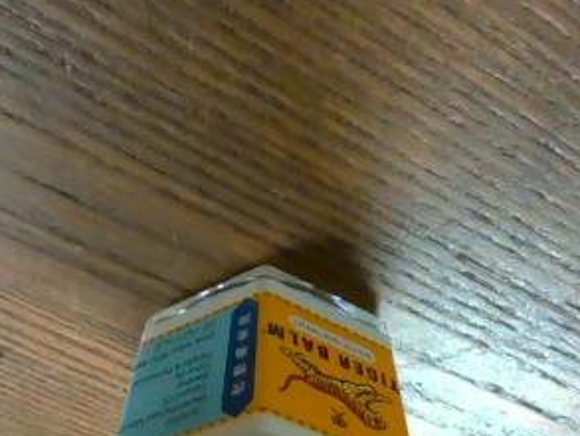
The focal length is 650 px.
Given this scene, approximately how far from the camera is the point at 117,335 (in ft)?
0.36

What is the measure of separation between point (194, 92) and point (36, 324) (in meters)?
0.05

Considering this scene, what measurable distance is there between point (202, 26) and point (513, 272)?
59mm

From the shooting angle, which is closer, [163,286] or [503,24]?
[503,24]

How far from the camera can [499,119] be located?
8.9 centimetres

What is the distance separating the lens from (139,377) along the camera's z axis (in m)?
0.09

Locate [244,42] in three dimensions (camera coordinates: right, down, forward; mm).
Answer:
(-6, -22, 84)

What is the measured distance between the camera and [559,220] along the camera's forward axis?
0.10 metres

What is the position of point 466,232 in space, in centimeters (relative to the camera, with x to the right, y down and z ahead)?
(2.6, 0.2, 9.8)

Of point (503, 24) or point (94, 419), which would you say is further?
point (94, 419)

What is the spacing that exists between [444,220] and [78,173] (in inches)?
2.14

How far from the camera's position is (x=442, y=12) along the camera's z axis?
8.2 cm

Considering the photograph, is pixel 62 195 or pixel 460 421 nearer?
pixel 62 195

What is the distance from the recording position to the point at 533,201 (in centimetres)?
9.5

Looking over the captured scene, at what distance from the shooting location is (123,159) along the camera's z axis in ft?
0.30

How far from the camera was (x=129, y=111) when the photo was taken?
0.09m

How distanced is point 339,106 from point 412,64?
0.01 m

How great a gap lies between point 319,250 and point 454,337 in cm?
2.9

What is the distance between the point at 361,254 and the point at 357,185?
0.01 metres

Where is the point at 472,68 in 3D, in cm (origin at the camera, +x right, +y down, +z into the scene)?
(2.3, -1.9, 8.6)

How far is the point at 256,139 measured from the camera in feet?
0.30
